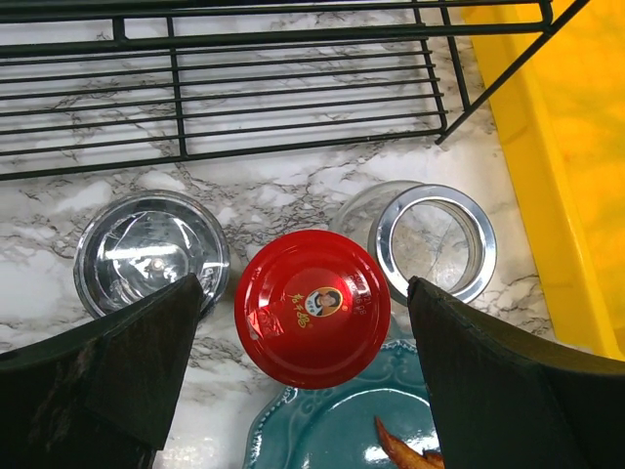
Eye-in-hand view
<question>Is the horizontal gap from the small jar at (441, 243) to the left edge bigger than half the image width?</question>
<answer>yes</answer>
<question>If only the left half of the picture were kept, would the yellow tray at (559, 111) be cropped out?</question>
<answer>yes</answer>
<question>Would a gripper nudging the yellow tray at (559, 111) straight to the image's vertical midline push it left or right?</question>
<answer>left</answer>
